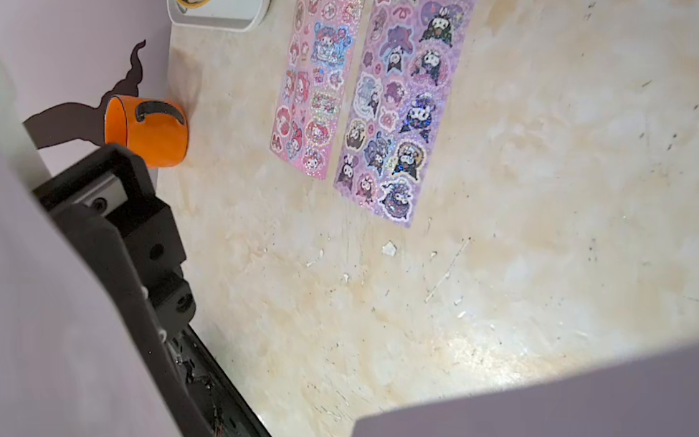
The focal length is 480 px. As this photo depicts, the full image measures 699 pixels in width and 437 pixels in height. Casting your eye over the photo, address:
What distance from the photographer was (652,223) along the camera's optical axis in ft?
0.874

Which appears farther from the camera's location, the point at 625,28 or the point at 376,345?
the point at 376,345

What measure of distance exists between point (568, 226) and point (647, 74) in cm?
7.9

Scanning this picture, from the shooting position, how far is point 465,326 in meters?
0.343

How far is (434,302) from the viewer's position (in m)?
0.360

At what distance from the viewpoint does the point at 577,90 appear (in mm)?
287

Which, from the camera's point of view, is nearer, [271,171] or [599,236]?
[599,236]

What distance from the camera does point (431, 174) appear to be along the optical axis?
355 millimetres

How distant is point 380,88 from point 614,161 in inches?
6.53

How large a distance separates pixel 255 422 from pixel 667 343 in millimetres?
414

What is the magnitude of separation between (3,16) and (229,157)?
329 mm

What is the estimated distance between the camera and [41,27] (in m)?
0.576

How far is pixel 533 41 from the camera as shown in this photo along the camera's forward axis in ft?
0.991

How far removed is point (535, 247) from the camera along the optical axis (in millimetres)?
308

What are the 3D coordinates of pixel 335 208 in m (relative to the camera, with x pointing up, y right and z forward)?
(0.008, -0.016, 0.426)

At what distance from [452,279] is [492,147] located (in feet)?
0.282

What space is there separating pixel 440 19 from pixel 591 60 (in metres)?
0.100

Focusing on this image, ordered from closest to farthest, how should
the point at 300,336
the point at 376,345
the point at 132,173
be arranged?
1. the point at 132,173
2. the point at 376,345
3. the point at 300,336

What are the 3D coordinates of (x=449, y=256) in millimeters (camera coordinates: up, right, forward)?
(-25, 66, 348)

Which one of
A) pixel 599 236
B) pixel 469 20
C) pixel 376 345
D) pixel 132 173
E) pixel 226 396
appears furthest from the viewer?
pixel 226 396

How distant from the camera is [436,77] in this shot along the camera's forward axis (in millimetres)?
346

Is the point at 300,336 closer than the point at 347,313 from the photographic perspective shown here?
No

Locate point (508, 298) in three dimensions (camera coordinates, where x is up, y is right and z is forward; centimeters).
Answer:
(-4.8, 9.6, 32.1)
